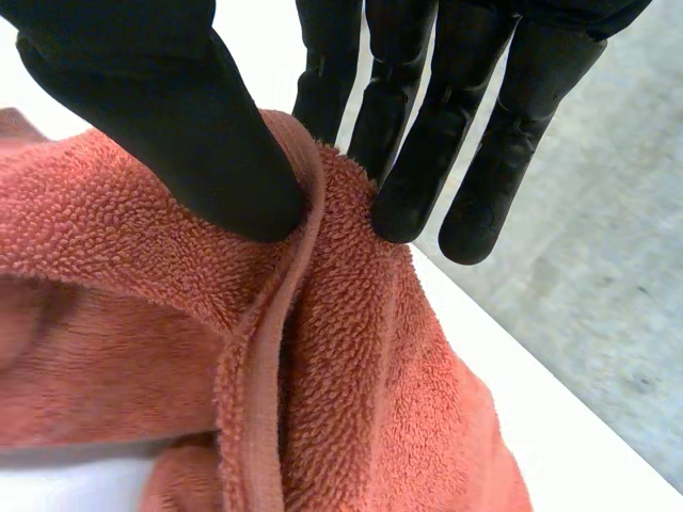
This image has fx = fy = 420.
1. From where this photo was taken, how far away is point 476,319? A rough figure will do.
63 centimeters
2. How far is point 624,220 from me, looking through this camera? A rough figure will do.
56 centimeters
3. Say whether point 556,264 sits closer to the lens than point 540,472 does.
no
